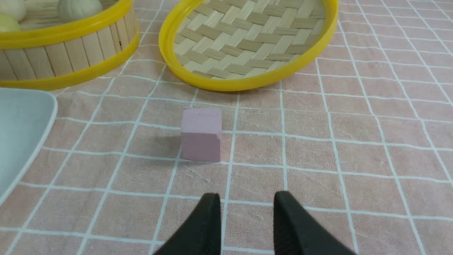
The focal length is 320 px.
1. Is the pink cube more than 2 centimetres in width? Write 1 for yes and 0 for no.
1
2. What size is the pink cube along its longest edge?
About 4.8 centimetres, I think.
